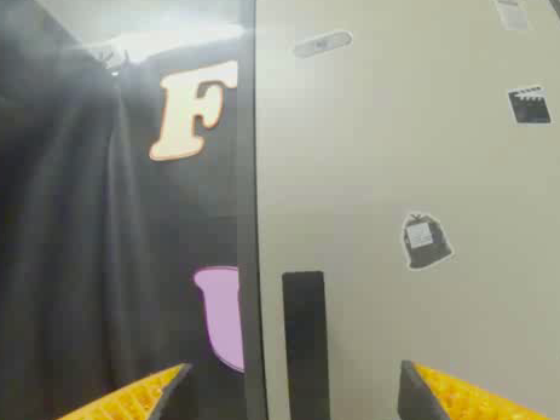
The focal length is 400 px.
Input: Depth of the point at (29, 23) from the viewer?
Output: That's 67.7 centimeters.
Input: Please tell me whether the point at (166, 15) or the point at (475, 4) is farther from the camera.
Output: The point at (166, 15), by depth.
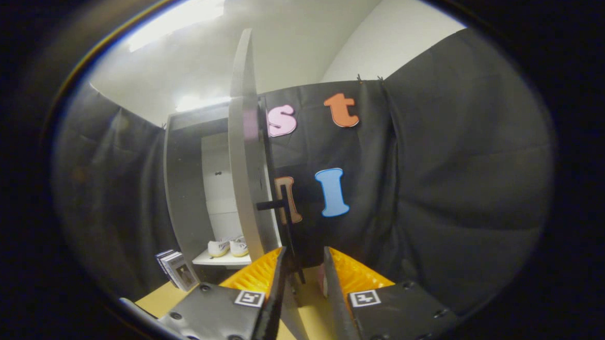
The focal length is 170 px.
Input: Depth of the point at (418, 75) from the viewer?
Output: That's 64.1 centimeters.
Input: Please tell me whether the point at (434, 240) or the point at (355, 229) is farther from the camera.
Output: The point at (355, 229), by depth.
